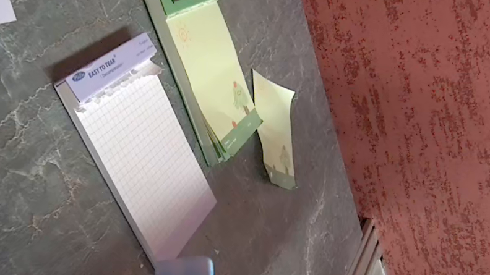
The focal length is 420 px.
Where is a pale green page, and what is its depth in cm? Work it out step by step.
Location: (271, 96)
Edge pixels: (273, 82), (278, 185)
Size in pixels = √((278 − 273)² + (185 − 82)²) = 103 px
Real size ≈ 11.8 cm
Distance = focal length × real size ÷ size in pixels = 420 × 11.8 ÷ 103 = 48.1 cm
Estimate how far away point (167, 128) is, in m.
0.332
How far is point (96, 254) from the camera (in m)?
0.270
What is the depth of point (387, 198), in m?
0.724
